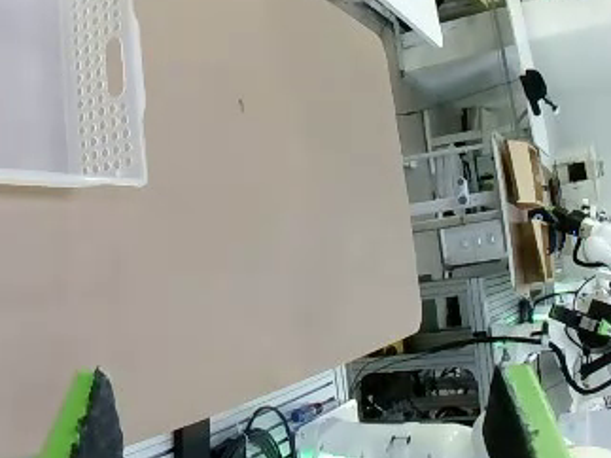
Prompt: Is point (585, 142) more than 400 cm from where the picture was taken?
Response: Yes.

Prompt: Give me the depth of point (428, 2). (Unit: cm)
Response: 179.4 cm.

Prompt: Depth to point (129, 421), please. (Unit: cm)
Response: 59.5 cm.

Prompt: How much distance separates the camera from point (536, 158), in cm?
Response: 298.6 cm.

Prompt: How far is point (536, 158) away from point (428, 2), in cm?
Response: 141.9 cm.

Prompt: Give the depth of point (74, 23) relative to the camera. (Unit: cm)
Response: 57.5 cm.

